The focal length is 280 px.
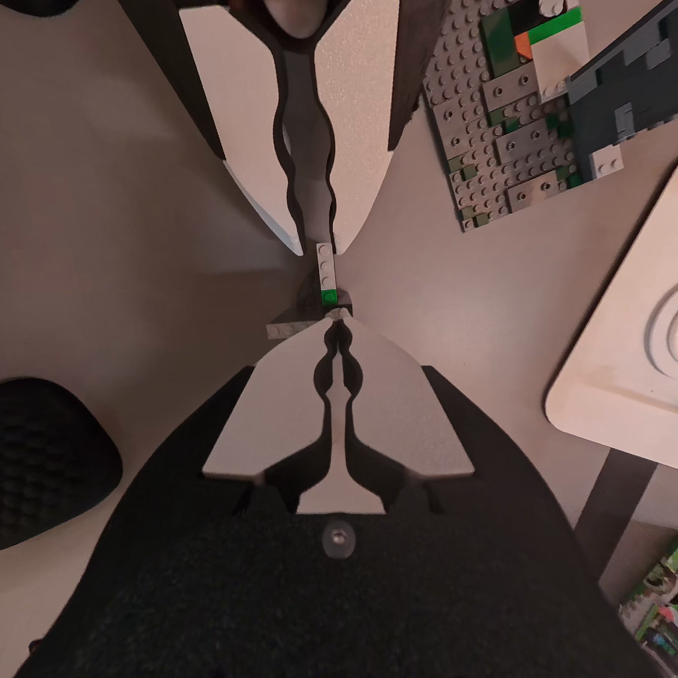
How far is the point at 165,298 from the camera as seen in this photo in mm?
219

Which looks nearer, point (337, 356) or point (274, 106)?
point (274, 106)

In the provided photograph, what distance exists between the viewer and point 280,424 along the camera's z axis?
7.5 cm

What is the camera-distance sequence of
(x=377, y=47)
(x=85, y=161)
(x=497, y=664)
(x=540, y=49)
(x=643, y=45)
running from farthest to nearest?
(x=85, y=161) → (x=540, y=49) → (x=643, y=45) → (x=377, y=47) → (x=497, y=664)

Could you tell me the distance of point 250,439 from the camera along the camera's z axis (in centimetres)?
7.2

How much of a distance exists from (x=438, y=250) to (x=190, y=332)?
200 mm

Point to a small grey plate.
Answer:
[338, 313]

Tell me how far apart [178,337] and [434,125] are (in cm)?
24.0

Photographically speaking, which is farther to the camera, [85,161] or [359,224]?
[85,161]

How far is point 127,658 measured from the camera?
0.038 m

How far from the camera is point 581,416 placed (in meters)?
0.238

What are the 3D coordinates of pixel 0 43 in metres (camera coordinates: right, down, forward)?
(-0.212, -0.185, 0.178)

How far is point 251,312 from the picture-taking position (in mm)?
221

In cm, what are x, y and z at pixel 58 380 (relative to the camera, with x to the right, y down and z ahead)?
(-23.1, 3.4, 23.5)

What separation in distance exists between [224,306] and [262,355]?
0.156 feet

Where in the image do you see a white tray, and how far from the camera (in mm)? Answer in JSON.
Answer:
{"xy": [605, 385], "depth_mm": 230}

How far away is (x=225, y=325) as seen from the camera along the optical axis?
224 mm

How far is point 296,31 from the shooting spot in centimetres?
11.1

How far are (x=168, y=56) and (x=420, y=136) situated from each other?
15.5 cm
